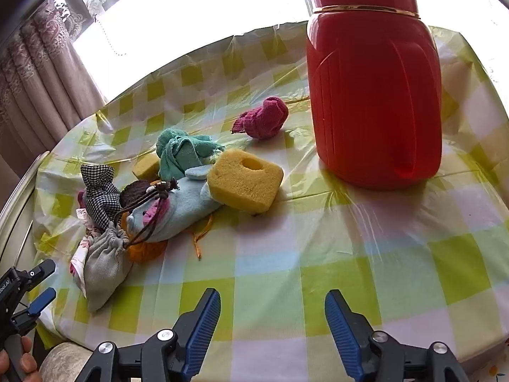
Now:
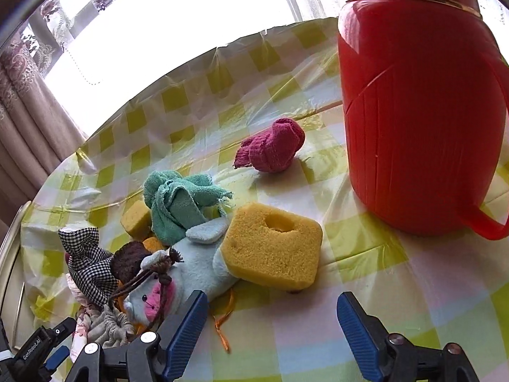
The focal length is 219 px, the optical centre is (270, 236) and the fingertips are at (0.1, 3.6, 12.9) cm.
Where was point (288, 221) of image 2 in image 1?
[258, 163]
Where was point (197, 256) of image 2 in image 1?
[190, 187]
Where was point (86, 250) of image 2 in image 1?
[102, 183]
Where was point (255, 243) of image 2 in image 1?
[231, 173]
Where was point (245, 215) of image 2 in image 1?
[228, 156]
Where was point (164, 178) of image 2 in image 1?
[174, 134]
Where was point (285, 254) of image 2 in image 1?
[251, 183]
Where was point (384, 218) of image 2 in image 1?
[337, 173]
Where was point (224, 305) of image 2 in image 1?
[203, 225]
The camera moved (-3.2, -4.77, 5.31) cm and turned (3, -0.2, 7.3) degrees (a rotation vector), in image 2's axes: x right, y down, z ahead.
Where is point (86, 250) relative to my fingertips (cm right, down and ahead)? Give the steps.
In image 1: (102, 183)
Lens distortion: too large to triangulate
Estimated depth ≈ 18.9 cm
Right of the camera ≈ -21.8 cm
Down from the camera ≈ 1.6 cm
Offset = (right, down, depth) - fingertips = (-21.8, 1.6, 18.9) - (0.1, 3.6, 12.9) = (-21.9, -2.0, 6.0) cm
Between the fingers? no
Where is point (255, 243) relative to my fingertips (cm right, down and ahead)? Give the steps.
In image 1: (231, 173)
Lens distortion: small
Corrected for the turn = (231, 173) rotated by (-3, 0.2, -7.3) degrees = (225, 191)
Shift in y = 191 - 243 = -52 px
Pixels from centre = 191 - 236 = -45 px
Depth = (focal length · move down - pixels from centre · move ahead) / shift = (219 · (-4.77) - (-45) · 5.31) / (-52) = (-1044.63 - (-238.95)) / (-52) = -805.68 / (-52) = 15.5 cm
Right of the camera = (x - centre x) · depth / focal length = (255 - 270) · 15.5 / 219 = -1.1 cm
Down from the camera = (y - centre y) · depth / focal length = (243 - 236) · 15.5 / 219 = 0.5 cm
Offset = (right, down, depth) - fingertips = (-1.1, 0.5, 15.5) - (0.1, 3.6, 12.9) = (-1.2, -3.1, 2.6) cm
Between the fingers? no
